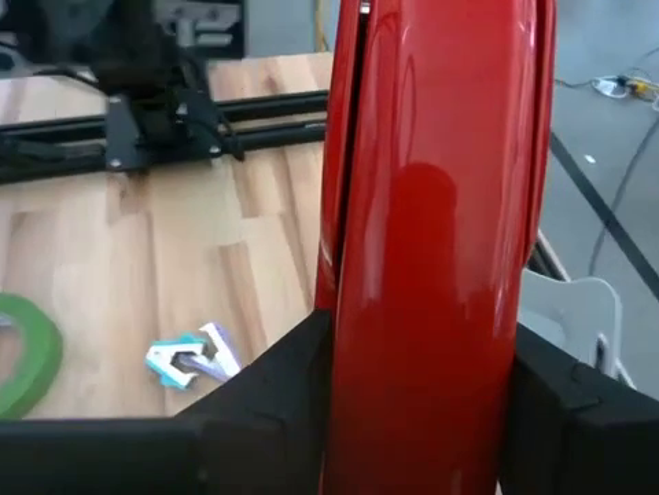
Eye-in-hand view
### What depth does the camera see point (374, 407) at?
74 millimetres.

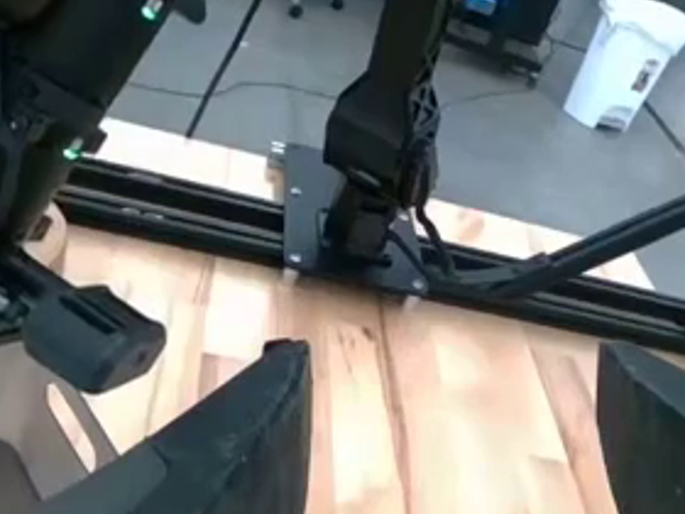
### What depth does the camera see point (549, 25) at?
4134 millimetres.

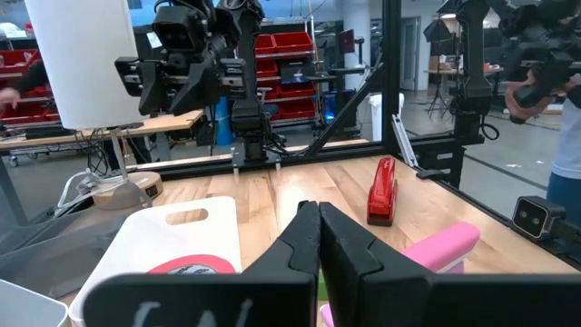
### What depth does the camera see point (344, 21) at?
3969 millimetres.

